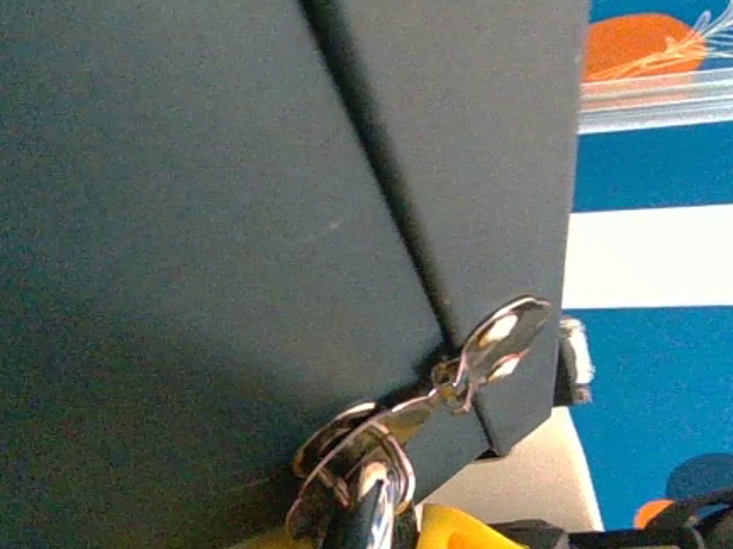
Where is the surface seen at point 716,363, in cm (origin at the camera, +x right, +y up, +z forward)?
(35.5, -9.1, 67.7)

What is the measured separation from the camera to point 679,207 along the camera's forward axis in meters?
0.735

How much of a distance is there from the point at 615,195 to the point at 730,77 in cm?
16.8

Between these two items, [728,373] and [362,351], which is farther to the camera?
[728,373]

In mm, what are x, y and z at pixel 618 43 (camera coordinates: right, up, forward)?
(257, 235, 698)

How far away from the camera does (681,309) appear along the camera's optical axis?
0.702 m

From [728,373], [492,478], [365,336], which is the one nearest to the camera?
[365,336]

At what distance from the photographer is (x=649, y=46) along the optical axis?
703mm

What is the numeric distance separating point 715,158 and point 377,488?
78.5cm

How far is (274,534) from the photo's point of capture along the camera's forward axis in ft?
0.285

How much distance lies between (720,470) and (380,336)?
0.694 m

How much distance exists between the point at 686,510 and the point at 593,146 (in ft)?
2.022

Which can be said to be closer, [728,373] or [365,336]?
[365,336]

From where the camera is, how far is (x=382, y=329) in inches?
2.77

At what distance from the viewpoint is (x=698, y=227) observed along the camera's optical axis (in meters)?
0.724

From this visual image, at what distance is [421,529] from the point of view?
0.084 metres

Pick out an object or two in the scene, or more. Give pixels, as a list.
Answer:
- dark tin (111, 214)

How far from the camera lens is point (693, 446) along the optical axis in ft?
2.157
